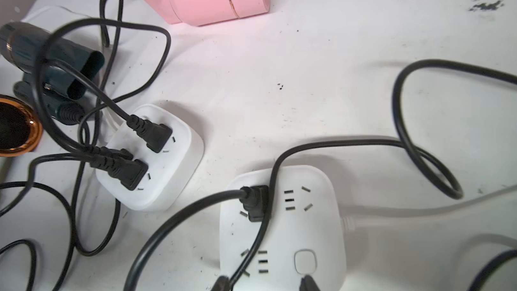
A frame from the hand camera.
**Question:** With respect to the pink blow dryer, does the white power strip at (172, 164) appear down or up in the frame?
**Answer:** down

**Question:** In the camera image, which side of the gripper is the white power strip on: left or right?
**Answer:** left

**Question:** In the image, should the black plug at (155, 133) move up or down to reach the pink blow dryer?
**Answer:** up

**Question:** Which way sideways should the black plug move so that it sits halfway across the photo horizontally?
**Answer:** right

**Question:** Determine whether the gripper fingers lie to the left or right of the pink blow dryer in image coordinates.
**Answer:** right

